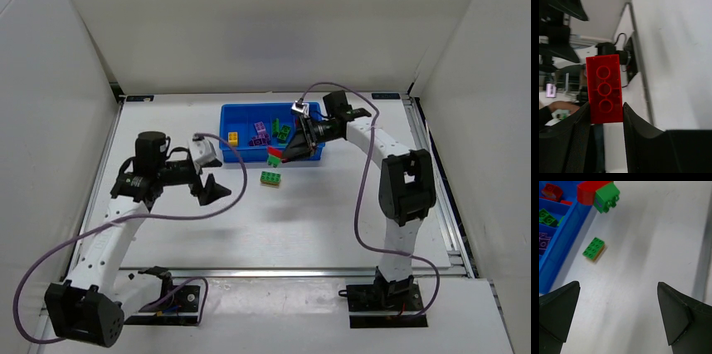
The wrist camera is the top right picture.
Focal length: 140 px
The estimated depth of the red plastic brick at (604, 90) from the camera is 5.1 inches.
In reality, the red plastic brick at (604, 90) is 1.3 inches wide.
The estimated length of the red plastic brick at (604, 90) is 2.4 inches.
